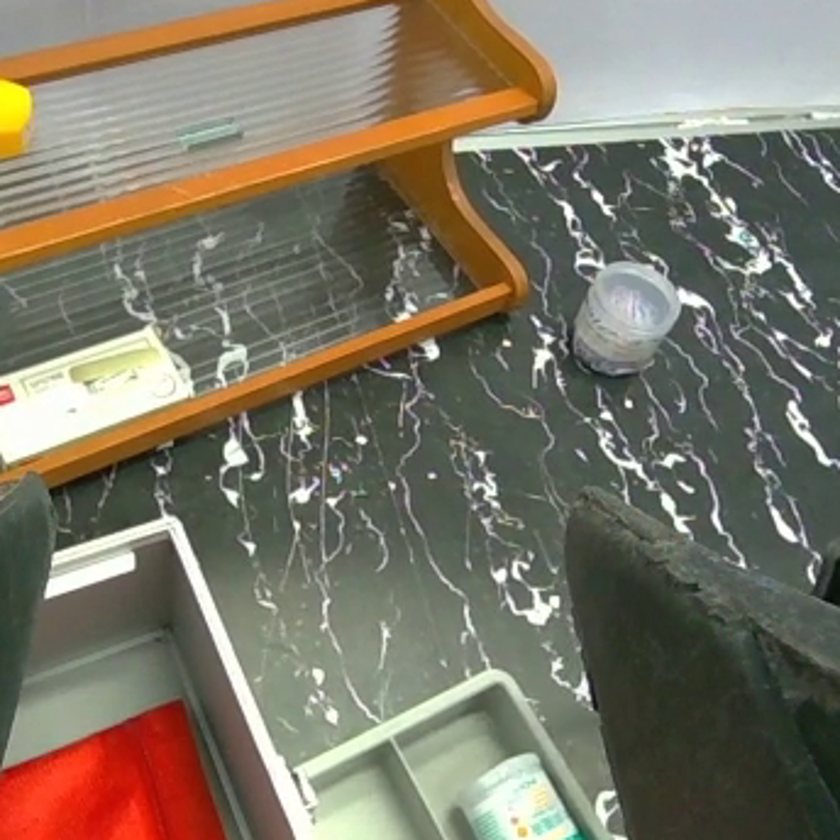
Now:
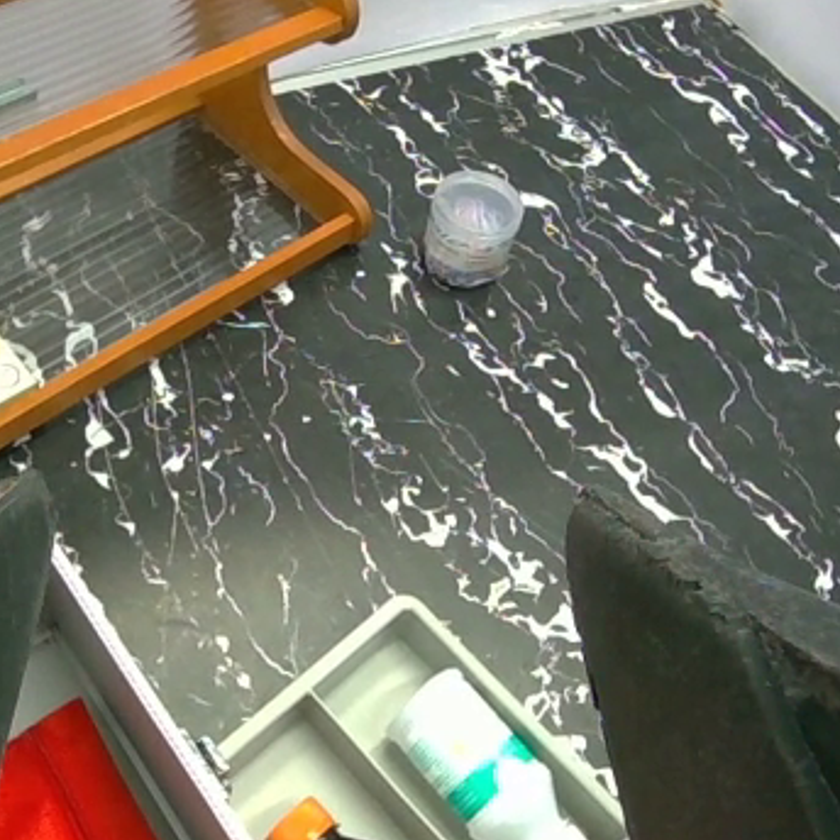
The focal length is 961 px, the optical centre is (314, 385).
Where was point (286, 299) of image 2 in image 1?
[432, 355]
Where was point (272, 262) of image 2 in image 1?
[425, 319]
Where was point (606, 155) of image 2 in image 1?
[772, 264]
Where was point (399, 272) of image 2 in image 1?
[544, 347]
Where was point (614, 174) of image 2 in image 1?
[776, 285]
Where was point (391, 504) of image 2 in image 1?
[500, 574]
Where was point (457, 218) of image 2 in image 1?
[612, 307]
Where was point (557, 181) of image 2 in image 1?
[717, 283]
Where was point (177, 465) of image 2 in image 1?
[303, 496]
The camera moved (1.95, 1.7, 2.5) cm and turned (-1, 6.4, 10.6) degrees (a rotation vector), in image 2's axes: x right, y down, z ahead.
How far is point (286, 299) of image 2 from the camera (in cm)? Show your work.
Same point in image 1: (432, 355)
Lens distortion: small
Without the rotation = (432, 355) rotated by (1, -6.4, -10.6) degrees = (316, 327)
Parallax in x = 316 - 286 = 30 px
Pixels from centre = 316 - 314 = 2 px
Depth = (focal length * move right - pixels from centre * move ahead) / parallax = (961 * 1.95 - 2 * 2.5) / 30 = (1873.95 - 5) / 30 = 1868.95 / 30 = 62.3 cm
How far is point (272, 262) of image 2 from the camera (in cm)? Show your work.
Same point in image 1: (425, 319)
Lens distortion: small
Without the rotation = (425, 319) rotated by (1, -6.4, -10.6) degrees = (302, 293)
Parallax in y = 293 - 262 = 31 px
Pixels from centre = 293 - 385 = -92 px
Depth = (focal length * move down - pixels from centre * move ahead) / parallax = (961 * 1.7 - (-92) * 2.5) / 31 = (1633.7 - (-230)) / 31 = 1863.7 / 31 = 60.1 cm
